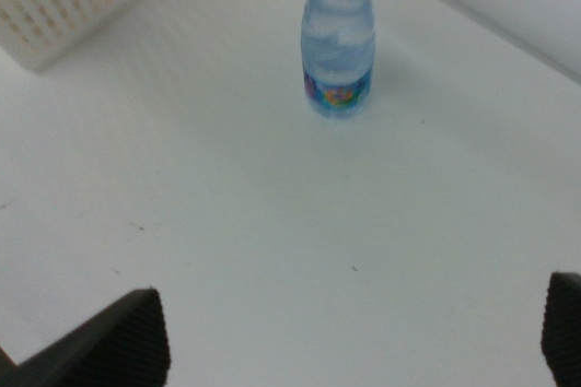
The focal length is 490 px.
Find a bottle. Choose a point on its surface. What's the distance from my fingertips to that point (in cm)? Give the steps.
Where the fingertips would meet: pixel (359, 332), depth ~ 11.9 cm
Bottle: pixel (338, 36), depth ~ 40.9 cm
Forward = object depth - fingertip depth = 40.9 - 11.9 = 29.0 cm
Right of the fingertips ~ 0.1 cm
Down from the fingertips ~ -16.6 cm
Straight-line distance = sqrt(forward**2 + right**2 + down**2) = sqrt(29.0**2 + 0.1**2 + (-16.6)**2) = 33.4 cm
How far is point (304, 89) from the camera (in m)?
0.517
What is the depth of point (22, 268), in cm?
43.4
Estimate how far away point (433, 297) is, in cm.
42.5
